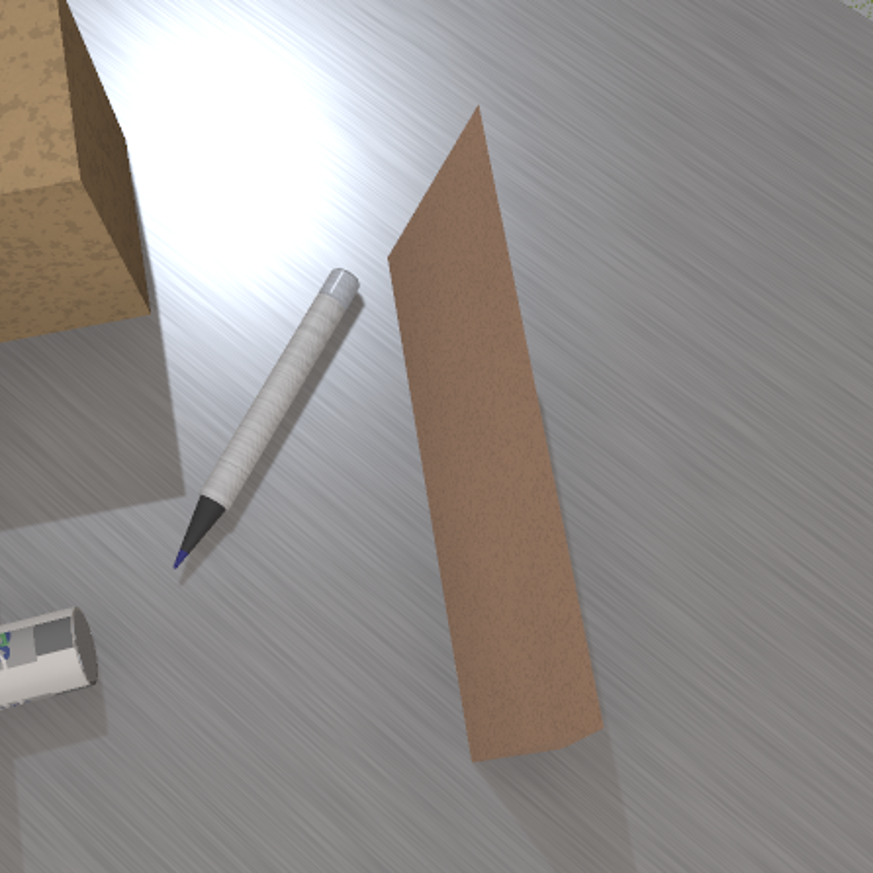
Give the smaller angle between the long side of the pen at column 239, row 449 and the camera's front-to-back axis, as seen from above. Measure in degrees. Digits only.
25
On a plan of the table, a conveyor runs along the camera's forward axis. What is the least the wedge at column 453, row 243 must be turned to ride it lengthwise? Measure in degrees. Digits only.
12
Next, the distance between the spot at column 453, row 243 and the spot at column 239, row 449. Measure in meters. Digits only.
0.08
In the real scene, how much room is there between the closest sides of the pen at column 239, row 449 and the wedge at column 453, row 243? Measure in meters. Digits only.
0.01
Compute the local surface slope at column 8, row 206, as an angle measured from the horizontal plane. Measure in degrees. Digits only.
90
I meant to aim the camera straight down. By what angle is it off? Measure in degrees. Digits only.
18
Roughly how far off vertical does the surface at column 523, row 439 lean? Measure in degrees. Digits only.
18
